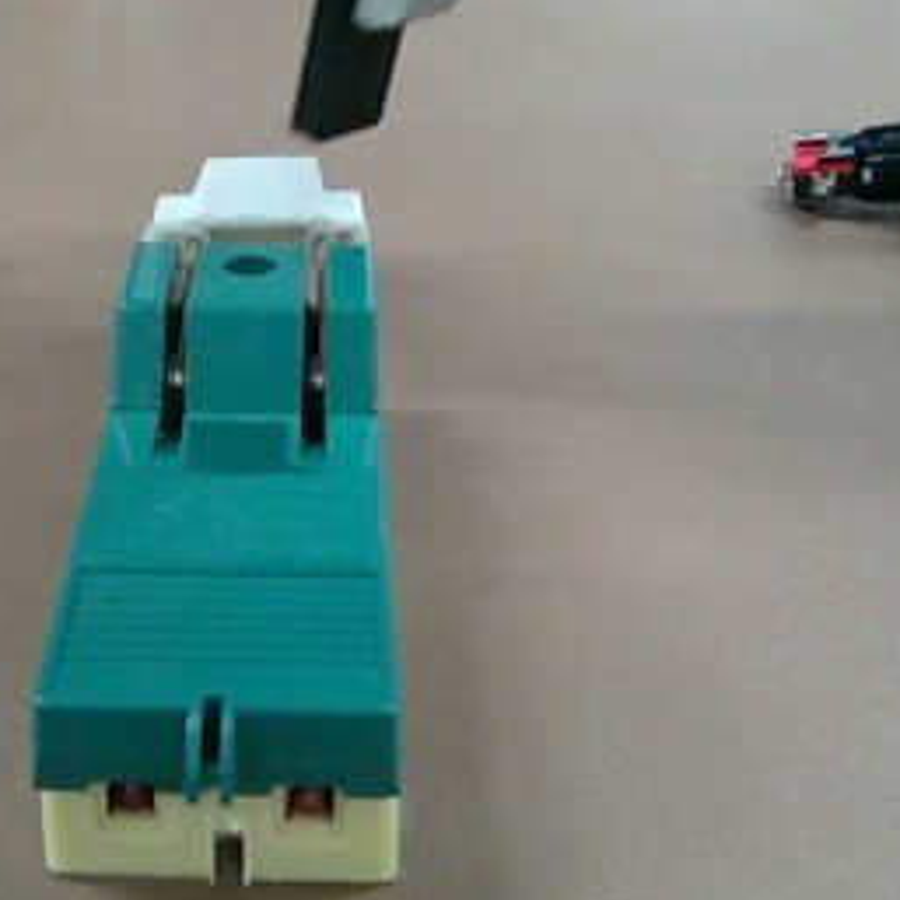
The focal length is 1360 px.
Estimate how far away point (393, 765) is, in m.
0.16
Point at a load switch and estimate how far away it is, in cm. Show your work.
Position in the image: (222, 555)
Edges: (78, 521), (390, 521)
Apparent size = 390 - 78 = 312 px
True size ≈ 4.2 cm
Distance = focal length * true size / apparent size = 1360 * 4.2 / 312 = 18.3 cm
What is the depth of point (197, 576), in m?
0.17
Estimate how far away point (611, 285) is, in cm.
33.7
